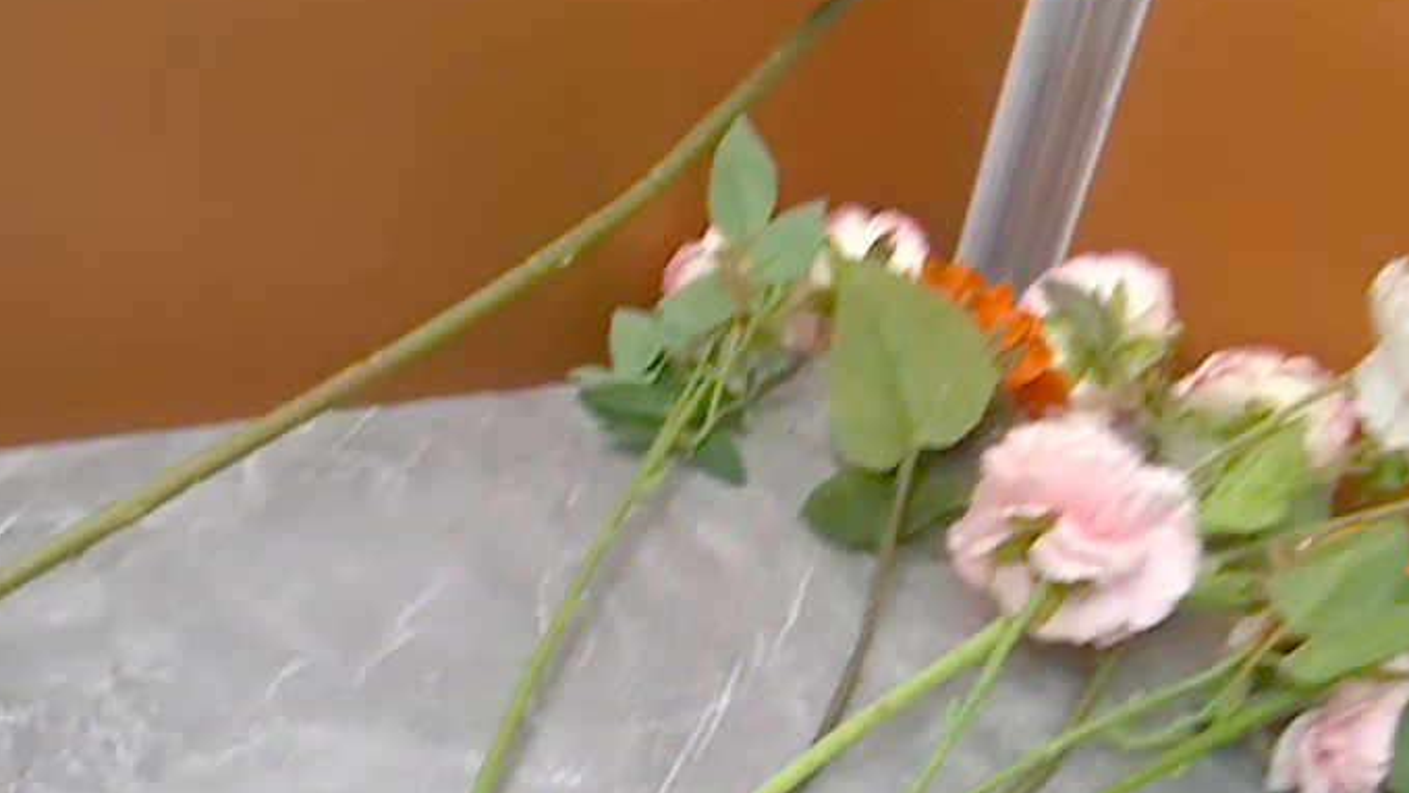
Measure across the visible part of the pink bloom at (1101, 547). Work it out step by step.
Physical size ≈ 7.7 cm
Opposite edges: (983, 463), (1178, 603)
Size in pixels = √((1178 - 983)² + (603 - 463)²) = 240 px
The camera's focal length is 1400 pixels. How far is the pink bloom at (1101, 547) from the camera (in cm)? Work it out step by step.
Depth = focal length × physical size / size in pixels = 1400 × 7.7 / 240 = 44.9 cm
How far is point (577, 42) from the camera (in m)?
0.638
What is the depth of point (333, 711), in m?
0.447
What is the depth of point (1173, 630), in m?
0.538
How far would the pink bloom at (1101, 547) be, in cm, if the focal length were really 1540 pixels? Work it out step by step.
Depth = focal length × physical size / size in pixels = 1540 × 7.7 / 240 = 49.4 cm
